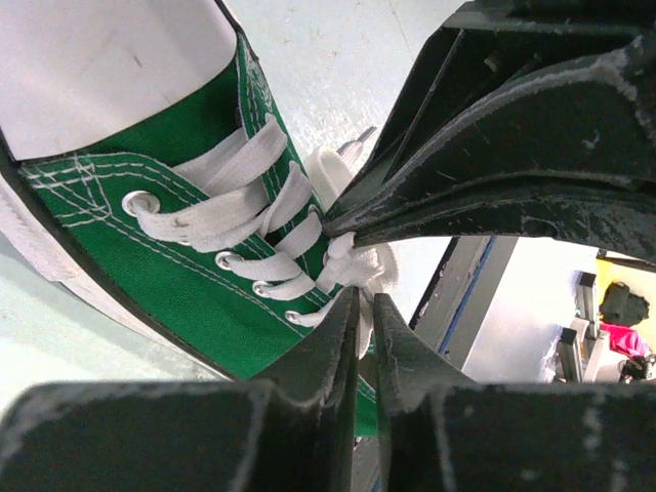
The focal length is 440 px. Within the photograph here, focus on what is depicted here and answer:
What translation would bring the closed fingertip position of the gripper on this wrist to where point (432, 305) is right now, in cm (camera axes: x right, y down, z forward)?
(7.4, 3.1, 20.9)

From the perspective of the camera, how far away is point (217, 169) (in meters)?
0.138

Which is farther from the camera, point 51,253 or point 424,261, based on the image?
point 424,261

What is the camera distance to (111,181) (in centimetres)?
12.4

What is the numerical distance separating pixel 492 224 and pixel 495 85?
1.63 inches

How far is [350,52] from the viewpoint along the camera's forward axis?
23.1cm

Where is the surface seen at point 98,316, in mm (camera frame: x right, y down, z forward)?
(-82, 25, 168)

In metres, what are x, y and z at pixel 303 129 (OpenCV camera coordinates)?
(-0.011, -0.057, 0.220)

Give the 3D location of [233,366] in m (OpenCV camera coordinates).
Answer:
(-0.037, 0.048, 0.179)

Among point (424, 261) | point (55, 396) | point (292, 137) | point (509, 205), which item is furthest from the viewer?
point (424, 261)

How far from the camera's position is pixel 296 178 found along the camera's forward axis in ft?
0.480

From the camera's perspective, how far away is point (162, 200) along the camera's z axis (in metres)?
0.131

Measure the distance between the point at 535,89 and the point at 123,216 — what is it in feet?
0.369

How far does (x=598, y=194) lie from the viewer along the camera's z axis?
81mm

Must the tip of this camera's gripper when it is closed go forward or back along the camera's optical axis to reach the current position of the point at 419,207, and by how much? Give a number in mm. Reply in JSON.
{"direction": "back", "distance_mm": 23}

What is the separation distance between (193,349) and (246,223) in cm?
5.9

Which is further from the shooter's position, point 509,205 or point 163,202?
point 163,202

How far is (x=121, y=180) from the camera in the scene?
0.124 meters

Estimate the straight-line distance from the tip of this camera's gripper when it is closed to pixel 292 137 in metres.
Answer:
0.101

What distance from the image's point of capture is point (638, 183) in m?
0.074

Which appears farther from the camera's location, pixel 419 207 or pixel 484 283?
pixel 484 283

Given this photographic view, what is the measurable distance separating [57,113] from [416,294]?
0.271m

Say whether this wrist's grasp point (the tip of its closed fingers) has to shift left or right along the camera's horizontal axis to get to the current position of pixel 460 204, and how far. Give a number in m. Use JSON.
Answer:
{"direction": "right", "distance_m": 0.023}

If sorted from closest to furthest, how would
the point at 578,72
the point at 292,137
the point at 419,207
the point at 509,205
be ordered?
1. the point at 578,72
2. the point at 509,205
3. the point at 419,207
4. the point at 292,137

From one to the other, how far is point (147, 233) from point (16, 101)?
4.2cm

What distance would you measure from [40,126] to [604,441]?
0.129 m

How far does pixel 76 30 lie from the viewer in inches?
4.27
